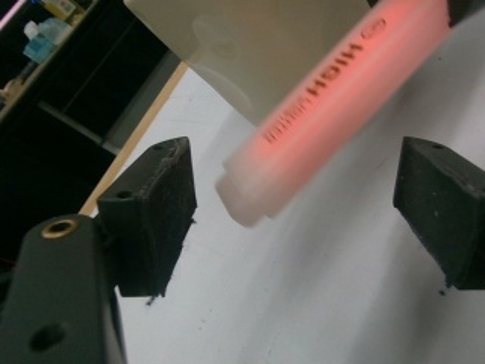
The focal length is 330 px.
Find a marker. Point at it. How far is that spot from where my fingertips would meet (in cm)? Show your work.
Where the fingertips would meet: at (293, 168), depth ≈ 10.8 cm
Marker: at (358, 76), depth ≈ 8.8 cm
Forward = object depth - fingertip depth = 8.8 - 10.8 = -2.0 cm
Right of the fingertips ≈ 1.6 cm
Down from the fingertips ≈ -2.4 cm
Distance = sqrt(forward^2 + right^2 + down^2) = sqrt((-2.0)^2 + 1.6^2 + (-2.4)^2) = 3.5 cm
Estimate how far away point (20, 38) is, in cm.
124.9
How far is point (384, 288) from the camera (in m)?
0.124
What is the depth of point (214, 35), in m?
0.130
